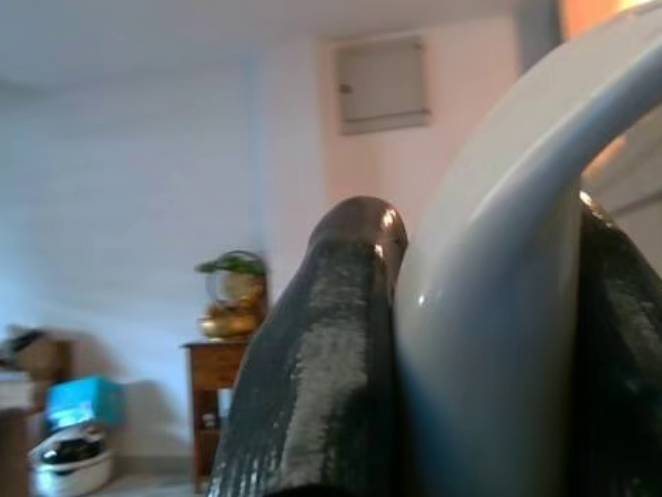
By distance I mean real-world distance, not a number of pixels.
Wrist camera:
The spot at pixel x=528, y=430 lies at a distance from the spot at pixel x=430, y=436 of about 10 mm.
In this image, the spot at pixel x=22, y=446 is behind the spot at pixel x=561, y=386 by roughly 885 mm.
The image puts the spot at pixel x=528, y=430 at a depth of 60 mm.
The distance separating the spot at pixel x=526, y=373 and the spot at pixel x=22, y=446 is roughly 1055 mm.
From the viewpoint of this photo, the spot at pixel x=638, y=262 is 65 mm away.
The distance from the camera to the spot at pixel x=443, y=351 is 58 mm.
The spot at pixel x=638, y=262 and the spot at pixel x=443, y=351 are 27 mm apart.
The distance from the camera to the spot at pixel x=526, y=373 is 58 mm.
